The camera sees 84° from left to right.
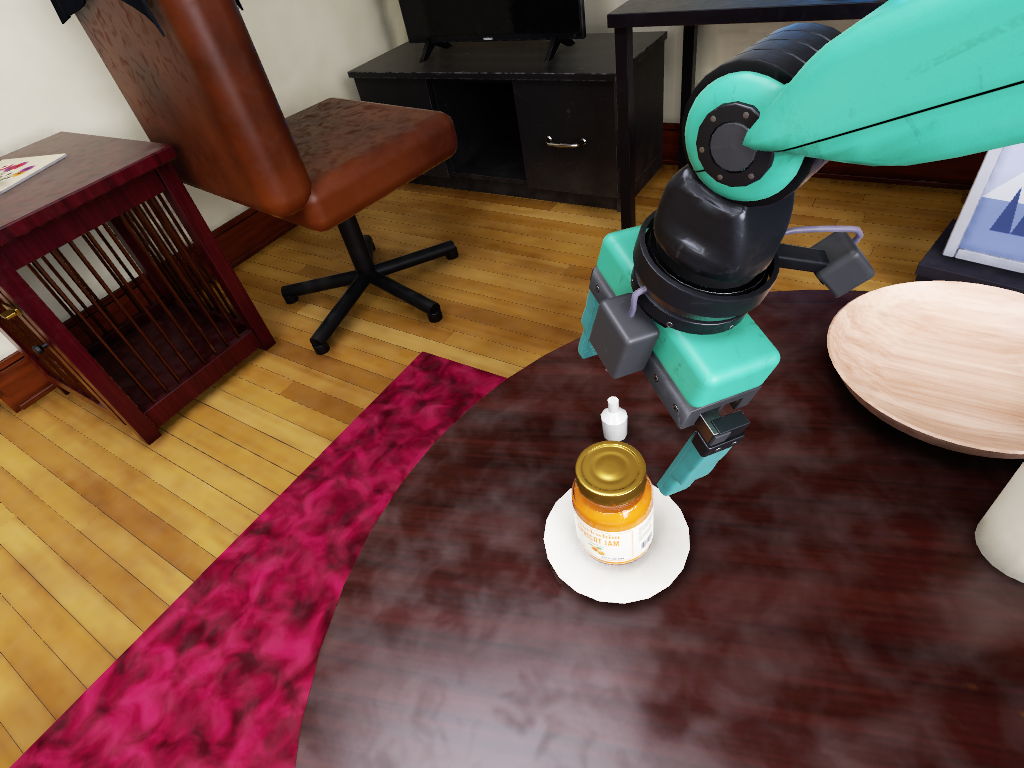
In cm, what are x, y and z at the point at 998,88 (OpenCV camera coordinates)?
(12.5, -7.6, 14.6)

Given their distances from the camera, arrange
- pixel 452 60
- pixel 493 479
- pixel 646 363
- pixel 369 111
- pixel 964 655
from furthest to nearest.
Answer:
1. pixel 452 60
2. pixel 369 111
3. pixel 493 479
4. pixel 964 655
5. pixel 646 363

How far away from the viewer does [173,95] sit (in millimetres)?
1166

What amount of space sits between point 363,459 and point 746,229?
119.2cm

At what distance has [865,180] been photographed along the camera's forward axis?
1.83 m

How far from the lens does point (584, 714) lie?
45.8 centimetres

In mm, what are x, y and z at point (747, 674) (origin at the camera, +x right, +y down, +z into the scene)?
(191, 235, 460)

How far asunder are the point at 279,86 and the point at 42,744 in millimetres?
2063

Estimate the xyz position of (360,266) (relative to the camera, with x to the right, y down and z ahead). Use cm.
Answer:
(-46.4, -36.0, 174.0)

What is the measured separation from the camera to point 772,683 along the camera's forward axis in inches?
17.80

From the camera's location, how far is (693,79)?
6.173ft

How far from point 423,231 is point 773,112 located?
199.9 centimetres

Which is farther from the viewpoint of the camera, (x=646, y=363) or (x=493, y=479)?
(x=493, y=479)

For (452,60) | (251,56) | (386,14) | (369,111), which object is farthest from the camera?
(386,14)

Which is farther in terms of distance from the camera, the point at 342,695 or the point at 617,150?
the point at 617,150

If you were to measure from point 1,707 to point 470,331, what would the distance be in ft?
4.06

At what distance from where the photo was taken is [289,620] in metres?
1.06

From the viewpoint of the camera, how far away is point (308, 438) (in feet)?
4.61

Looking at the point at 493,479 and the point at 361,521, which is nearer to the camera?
the point at 493,479

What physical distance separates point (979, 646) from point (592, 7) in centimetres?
212.4

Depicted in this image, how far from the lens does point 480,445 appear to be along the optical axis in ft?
2.24

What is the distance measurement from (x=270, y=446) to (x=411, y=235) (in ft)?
3.28

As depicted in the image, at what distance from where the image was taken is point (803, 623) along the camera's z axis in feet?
1.58
